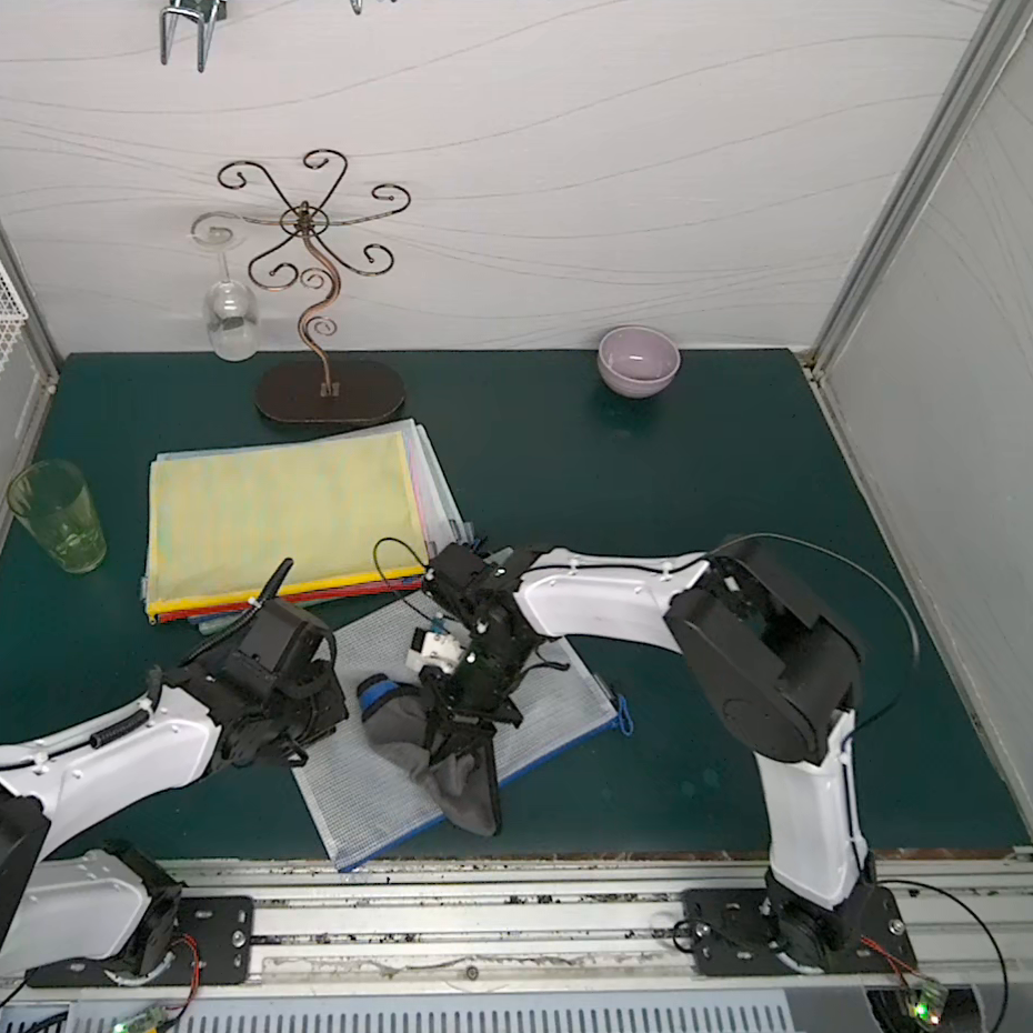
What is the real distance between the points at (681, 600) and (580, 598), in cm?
10.8
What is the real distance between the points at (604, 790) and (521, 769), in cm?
8.9
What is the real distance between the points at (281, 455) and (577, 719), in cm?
51.2
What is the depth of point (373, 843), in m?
0.80
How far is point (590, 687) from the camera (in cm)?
90.9
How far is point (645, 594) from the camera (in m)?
0.58
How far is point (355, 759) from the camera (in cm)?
86.5
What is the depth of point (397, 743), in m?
0.83
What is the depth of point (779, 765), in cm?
54.0
